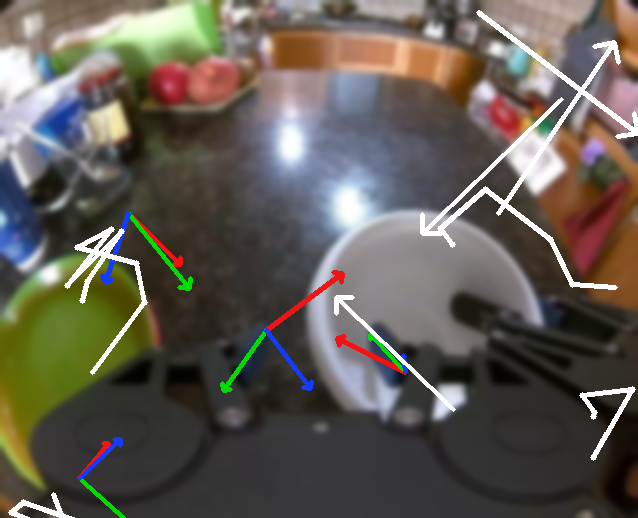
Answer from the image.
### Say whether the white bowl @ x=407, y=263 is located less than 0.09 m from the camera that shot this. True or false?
false

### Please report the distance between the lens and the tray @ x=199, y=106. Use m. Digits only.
0.39

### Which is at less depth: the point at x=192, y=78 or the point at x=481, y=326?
point at x=481, y=326

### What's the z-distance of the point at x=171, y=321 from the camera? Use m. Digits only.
0.20

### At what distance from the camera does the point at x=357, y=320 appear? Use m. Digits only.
0.16

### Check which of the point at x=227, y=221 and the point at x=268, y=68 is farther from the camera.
point at x=268, y=68

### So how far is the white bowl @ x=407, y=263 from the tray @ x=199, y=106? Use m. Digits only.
0.40

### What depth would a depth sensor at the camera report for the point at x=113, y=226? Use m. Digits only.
0.25

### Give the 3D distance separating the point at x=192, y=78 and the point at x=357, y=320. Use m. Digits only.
0.41

